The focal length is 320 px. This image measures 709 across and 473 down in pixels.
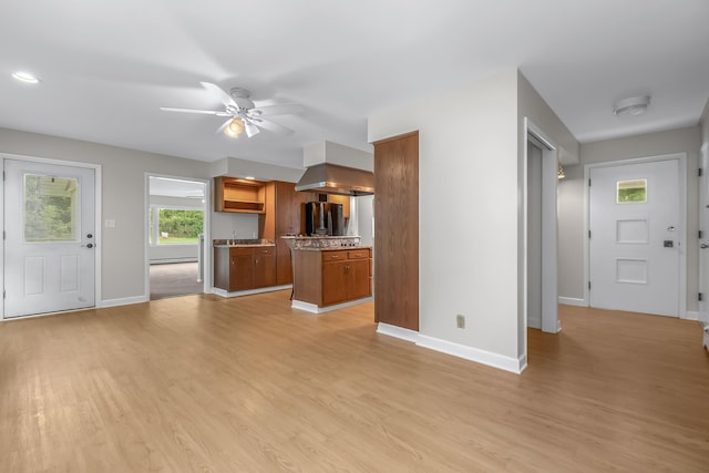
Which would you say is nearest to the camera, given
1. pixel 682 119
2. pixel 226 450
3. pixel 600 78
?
pixel 226 450

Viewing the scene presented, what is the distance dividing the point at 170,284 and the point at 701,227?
29.1 feet

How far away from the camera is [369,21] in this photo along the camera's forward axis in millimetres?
2018

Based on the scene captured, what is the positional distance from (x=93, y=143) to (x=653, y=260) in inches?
317

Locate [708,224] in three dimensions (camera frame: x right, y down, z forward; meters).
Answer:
(3.76, -0.13, 3.36)

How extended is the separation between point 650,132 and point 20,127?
8213 mm

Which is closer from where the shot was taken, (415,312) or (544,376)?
(544,376)

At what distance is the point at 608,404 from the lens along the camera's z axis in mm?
2049

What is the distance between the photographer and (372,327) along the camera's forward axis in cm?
378

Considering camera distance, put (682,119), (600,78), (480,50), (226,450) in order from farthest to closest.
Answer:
(682,119), (600,78), (480,50), (226,450)

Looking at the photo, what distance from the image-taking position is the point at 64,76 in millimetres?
2711

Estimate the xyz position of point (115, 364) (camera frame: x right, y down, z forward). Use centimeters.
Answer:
(-202, 108, 267)

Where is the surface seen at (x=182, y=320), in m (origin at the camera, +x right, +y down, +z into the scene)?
(-2.21, 1.08, 4.05)

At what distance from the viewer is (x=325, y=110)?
11.4 feet

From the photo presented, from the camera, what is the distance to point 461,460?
156 cm

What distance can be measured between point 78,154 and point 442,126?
5.09 meters

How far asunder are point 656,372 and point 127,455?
3657mm

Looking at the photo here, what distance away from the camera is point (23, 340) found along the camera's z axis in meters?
3.30

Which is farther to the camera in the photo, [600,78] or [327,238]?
[327,238]

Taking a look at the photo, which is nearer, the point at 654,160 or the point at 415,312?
the point at 415,312

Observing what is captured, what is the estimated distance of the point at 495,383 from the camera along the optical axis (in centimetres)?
235

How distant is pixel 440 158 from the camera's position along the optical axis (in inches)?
119

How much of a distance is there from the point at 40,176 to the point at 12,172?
0.26 metres
